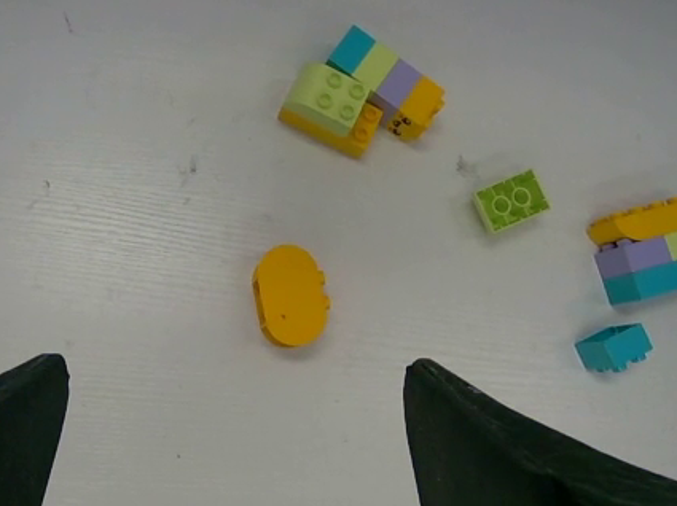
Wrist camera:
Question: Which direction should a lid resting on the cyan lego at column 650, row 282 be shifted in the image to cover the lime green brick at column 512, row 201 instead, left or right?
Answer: left

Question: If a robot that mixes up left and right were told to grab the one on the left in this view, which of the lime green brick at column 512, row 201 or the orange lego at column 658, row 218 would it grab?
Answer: the orange lego

